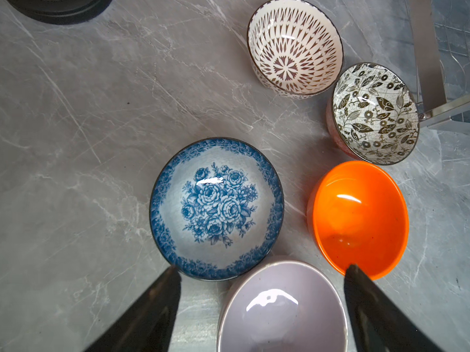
Is the blue-and-white floral bowl seen at (218, 196) on the left or right of the gripper as seen in the photo?
Answer: Left
How far is the lattice bowl seen at (293, 37) from the fingertips, broken down into sideways, up-down and forward-back? A rough figure will do. Spell it out.
Answer: Right: four centimetres, up: nine centimetres, forward: twenty-six centimetres
Checking alignment with the orange bowl seen at (358, 219): does the arm go left or right?
Answer: Right
How far apart sideways are the gripper tips and the leaf-patterned bowl seen at (371, 116), and in what direction? A rough figure will do. Spell it out.
Answer: Right: fifteen centimetres
Robot, how far forward along the gripper's axis is the blue-and-white floral bowl seen at (218, 196) from your fingertips? A rough figure will do. Spell it out.
Answer: Thirteen centimetres
